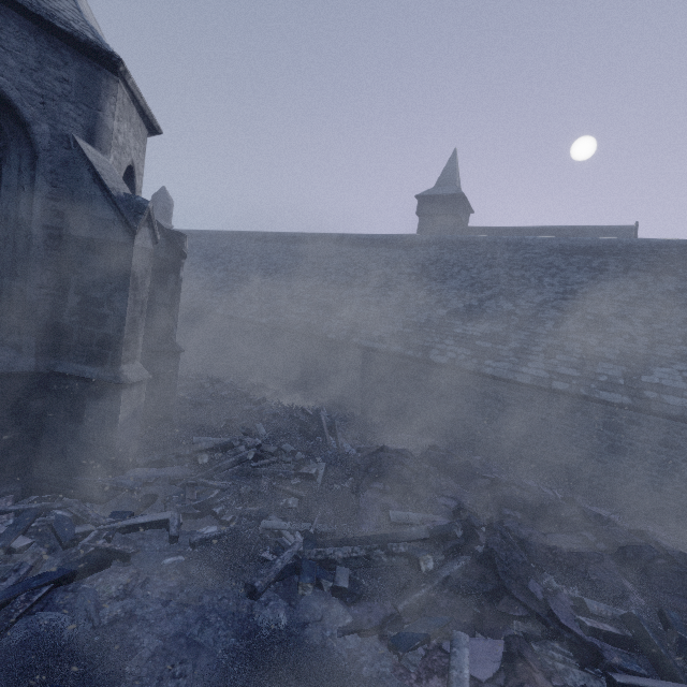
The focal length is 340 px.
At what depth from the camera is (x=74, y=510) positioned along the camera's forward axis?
5.58 m

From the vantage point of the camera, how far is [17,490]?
5855 millimetres

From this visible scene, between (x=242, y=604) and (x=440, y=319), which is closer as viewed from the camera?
(x=242, y=604)

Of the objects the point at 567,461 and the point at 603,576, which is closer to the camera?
the point at 603,576

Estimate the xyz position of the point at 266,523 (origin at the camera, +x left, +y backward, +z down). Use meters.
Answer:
(1.35, -6.06, 3.17)

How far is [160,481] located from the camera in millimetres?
7074

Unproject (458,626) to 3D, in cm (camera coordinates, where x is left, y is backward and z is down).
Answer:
(-158, -470, 387)

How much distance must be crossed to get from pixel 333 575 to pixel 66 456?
5026 mm

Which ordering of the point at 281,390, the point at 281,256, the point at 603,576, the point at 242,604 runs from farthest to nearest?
the point at 281,256 > the point at 281,390 > the point at 603,576 > the point at 242,604

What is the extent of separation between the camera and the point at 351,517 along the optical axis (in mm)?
6758

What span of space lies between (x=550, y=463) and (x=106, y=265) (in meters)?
12.4

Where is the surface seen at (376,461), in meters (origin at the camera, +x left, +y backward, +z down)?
(-0.80, -8.36, 2.86)

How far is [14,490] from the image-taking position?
5.82m

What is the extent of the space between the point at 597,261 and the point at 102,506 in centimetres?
1789

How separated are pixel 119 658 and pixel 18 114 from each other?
718cm

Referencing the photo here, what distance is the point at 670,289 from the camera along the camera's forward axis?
1200 cm

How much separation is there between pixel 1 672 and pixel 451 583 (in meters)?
5.25

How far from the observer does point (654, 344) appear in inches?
417

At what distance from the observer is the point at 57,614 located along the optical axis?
13.3 feet

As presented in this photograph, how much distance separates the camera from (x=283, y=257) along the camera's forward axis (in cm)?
2250

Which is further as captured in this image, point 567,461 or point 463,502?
point 567,461

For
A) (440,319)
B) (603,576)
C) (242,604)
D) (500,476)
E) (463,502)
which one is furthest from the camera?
(440,319)

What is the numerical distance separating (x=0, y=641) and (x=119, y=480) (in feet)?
8.49
